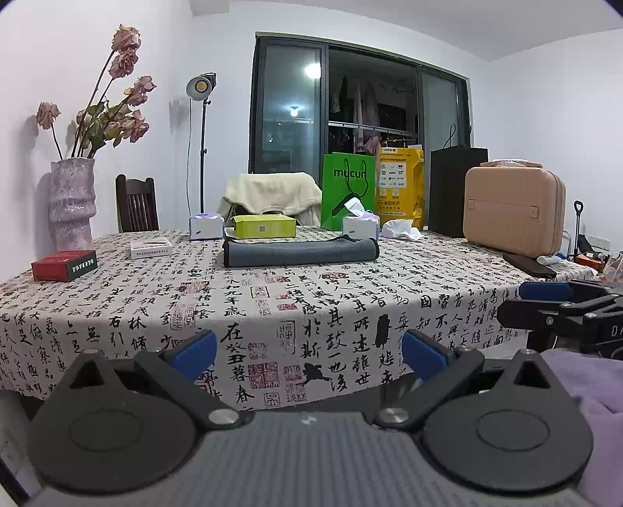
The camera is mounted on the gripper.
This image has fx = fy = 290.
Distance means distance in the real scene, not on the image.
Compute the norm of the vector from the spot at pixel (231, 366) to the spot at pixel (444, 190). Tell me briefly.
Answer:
Around 98.4 cm, point to point.
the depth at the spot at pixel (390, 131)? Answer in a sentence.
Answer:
It's about 334.4 cm away.
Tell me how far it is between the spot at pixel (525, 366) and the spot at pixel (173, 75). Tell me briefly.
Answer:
233.9 cm or so.
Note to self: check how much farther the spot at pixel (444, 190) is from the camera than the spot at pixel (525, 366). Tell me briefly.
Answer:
Looks like 92.1 cm.
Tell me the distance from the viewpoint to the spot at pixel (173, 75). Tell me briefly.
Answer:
163.4 cm.
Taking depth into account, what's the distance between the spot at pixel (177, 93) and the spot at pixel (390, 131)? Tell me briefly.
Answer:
Estimated: 258.8 cm.
